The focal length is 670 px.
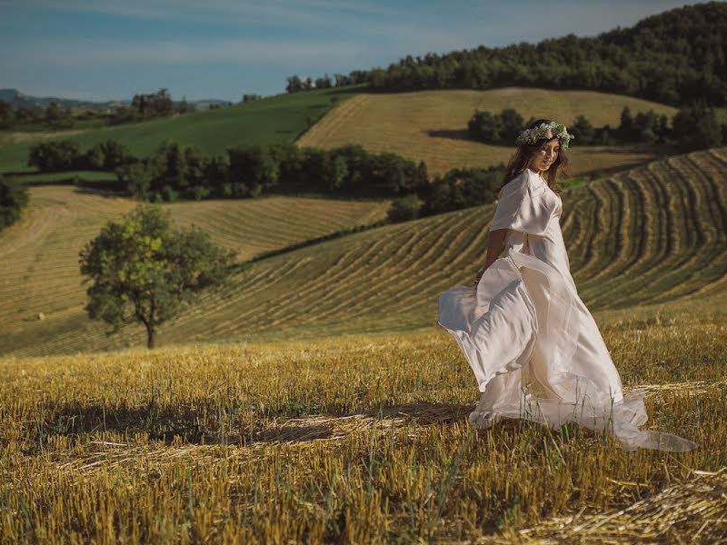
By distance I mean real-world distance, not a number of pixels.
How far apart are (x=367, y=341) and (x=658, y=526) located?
11.8 metres

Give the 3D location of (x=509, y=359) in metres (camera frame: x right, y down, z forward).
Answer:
(1.18, 0.71, 5.43)

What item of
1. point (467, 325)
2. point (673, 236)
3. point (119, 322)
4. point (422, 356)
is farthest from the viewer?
point (673, 236)

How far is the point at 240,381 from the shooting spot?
8569 millimetres

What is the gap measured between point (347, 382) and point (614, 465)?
13.1ft

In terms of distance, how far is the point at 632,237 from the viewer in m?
38.9

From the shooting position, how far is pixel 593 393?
5.53 m

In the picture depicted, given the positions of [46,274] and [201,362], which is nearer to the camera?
[201,362]

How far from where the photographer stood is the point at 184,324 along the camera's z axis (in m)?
38.0

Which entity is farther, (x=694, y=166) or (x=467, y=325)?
(x=694, y=166)

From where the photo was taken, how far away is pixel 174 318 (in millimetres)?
27696

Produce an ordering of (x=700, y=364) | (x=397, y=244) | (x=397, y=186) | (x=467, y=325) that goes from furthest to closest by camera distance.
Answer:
(x=397, y=186) → (x=397, y=244) → (x=700, y=364) → (x=467, y=325)

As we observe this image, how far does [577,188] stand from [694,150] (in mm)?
30651

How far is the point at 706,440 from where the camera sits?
16.2ft

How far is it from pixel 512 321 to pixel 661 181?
4479 centimetres

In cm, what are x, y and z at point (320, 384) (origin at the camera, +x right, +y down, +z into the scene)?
(-53, 136, 809)

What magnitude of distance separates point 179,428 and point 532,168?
13.6 feet

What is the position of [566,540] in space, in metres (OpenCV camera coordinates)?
(1.11, 1.47, 3.65)

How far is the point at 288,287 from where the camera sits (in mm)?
42387

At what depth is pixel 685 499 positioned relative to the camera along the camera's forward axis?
4057 mm

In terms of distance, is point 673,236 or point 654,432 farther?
point 673,236

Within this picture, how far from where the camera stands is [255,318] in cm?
3628

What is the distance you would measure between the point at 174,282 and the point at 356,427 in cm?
2078
